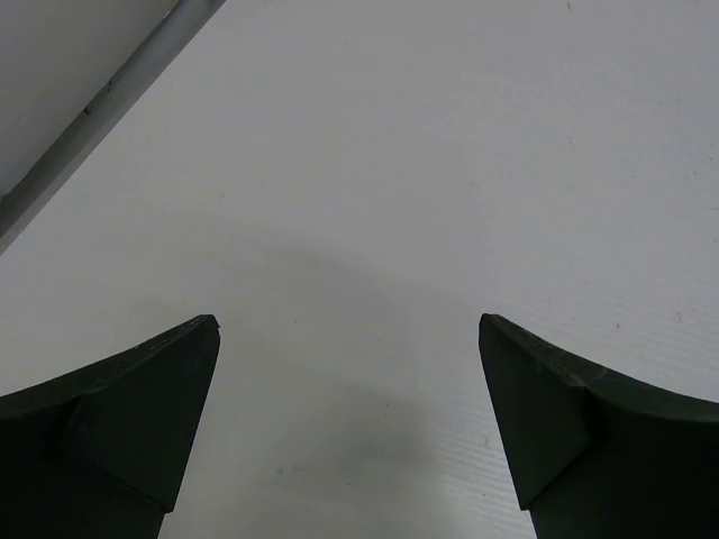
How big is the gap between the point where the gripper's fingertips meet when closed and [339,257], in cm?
9.8

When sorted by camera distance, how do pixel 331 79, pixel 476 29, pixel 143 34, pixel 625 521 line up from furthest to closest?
pixel 143 34
pixel 476 29
pixel 331 79
pixel 625 521

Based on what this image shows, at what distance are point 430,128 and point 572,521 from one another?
0.256 m

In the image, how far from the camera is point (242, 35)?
0.355 metres

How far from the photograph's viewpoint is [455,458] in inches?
7.49

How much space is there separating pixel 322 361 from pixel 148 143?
0.648 ft

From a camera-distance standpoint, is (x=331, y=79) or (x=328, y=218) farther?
(x=331, y=79)

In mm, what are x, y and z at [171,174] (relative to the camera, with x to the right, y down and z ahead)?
(-122, -64, 278)

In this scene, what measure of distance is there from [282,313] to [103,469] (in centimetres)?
14.2

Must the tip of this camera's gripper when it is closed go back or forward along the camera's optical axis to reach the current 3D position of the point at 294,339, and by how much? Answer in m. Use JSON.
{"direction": "forward", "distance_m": 0.071}

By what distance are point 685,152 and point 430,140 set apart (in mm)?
164

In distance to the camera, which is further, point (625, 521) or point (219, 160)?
point (219, 160)

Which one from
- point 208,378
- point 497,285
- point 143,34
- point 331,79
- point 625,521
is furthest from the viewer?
point 143,34

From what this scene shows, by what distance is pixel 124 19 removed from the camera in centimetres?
42.0

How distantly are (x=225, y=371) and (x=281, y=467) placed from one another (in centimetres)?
5.3

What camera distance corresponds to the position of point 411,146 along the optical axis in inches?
11.28

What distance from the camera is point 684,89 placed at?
0.311m

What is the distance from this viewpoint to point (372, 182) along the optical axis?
27.2cm

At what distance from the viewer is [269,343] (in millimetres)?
219

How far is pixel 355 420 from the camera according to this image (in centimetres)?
19.9

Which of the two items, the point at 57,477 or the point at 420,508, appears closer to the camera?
the point at 57,477

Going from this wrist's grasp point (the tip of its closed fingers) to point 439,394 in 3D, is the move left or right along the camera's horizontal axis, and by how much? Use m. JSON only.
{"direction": "right", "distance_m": 0.042}

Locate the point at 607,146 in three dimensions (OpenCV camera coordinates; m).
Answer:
(0.159, -0.084, 0.284)

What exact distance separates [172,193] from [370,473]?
0.654ft

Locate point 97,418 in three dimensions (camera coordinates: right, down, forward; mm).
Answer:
(-51, 28, 84)

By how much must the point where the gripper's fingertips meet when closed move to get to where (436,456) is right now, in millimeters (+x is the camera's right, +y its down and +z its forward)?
(38, 63, 41)

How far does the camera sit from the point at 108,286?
237 millimetres
